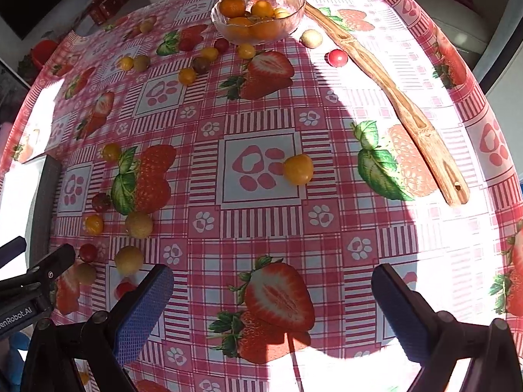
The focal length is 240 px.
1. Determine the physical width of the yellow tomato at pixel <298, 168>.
Best guess: 24mm.
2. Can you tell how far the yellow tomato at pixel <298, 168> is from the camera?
Close to 179mm.
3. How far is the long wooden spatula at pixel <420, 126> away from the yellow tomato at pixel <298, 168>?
133mm or so.
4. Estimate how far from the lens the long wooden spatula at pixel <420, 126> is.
The long wooden spatula at pixel <420, 126> sits about 187mm away.
